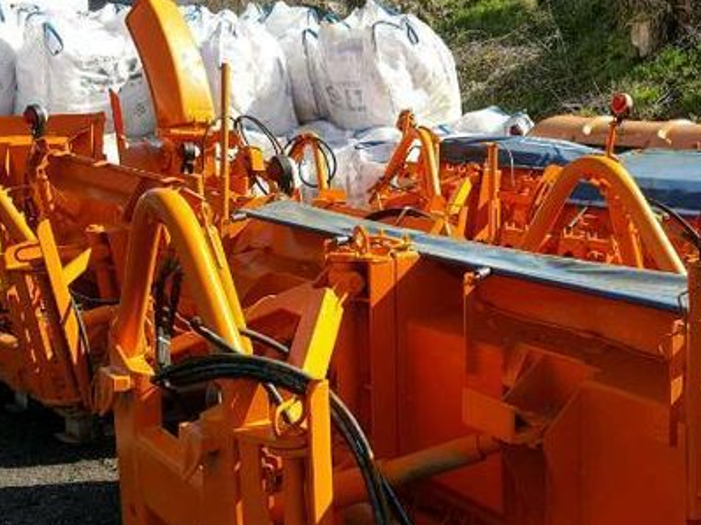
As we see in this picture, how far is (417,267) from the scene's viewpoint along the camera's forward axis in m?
3.47

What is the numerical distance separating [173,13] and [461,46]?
8.55m

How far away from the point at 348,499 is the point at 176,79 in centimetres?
360

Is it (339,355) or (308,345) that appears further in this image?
(339,355)

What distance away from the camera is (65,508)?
4.77 meters

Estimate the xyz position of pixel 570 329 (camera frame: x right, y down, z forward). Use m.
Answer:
(0.54, 0.16, 2.98)

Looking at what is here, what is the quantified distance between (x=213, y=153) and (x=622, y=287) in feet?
11.8

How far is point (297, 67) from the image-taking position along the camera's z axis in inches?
395

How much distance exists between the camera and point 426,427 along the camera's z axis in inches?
137

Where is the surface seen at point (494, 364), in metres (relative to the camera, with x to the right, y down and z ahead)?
(0.38, 0.27, 3.19)

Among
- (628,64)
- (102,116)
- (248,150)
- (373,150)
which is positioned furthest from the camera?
(628,64)

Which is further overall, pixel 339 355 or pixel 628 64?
pixel 628 64

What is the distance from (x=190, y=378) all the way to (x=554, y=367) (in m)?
0.88

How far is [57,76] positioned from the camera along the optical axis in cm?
995

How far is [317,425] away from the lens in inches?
107

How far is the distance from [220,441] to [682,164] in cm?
332

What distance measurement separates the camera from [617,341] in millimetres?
2814

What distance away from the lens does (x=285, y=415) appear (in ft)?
8.85

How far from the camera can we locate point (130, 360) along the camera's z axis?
3.43 meters

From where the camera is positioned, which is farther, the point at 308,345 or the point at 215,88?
the point at 215,88

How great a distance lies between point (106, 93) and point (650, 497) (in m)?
8.01

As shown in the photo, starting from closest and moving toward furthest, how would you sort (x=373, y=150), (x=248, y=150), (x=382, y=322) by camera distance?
(x=382, y=322), (x=248, y=150), (x=373, y=150)

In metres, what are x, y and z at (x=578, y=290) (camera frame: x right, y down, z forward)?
(0.53, 0.07, 2.85)
